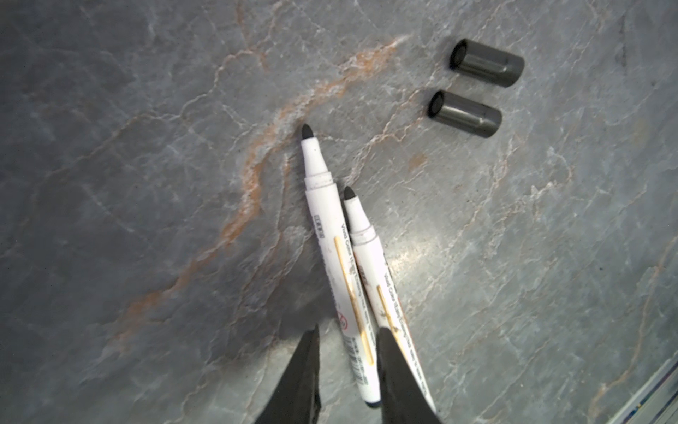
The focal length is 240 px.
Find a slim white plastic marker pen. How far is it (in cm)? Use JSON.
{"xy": [321, 187], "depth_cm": 9.8}
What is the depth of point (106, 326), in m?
0.09
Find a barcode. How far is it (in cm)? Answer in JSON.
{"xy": [349, 343], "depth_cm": 11.0}
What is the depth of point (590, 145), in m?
0.15
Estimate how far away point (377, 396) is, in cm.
11.3
